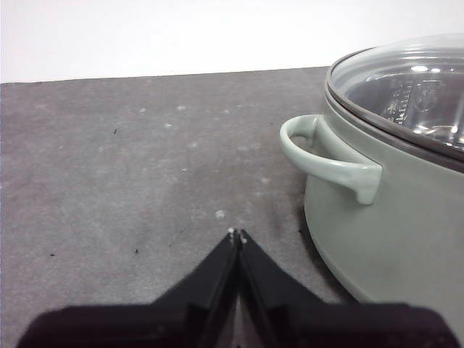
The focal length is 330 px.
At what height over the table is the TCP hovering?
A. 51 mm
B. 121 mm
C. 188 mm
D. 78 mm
B. 121 mm
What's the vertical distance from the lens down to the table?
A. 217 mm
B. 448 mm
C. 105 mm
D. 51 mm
A. 217 mm
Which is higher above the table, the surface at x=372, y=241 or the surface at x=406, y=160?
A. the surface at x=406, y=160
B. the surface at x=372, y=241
A. the surface at x=406, y=160
